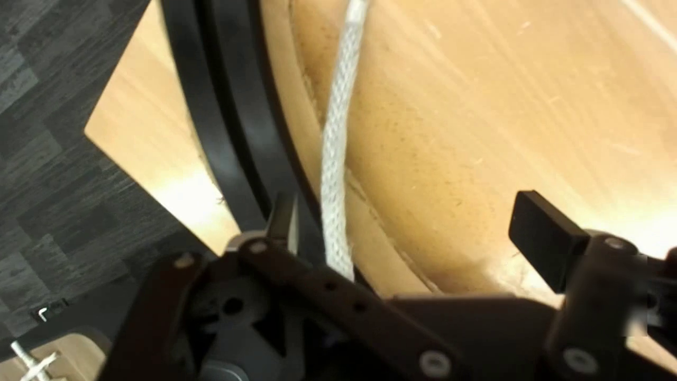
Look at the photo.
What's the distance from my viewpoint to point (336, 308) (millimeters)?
About 82 mm.

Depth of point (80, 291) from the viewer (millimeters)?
About 1655 mm.

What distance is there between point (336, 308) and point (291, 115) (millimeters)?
About 224 mm.

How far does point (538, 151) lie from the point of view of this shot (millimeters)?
About 305 mm.

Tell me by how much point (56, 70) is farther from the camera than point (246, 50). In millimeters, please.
About 1056 mm.

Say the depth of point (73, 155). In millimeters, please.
About 1418 mm.

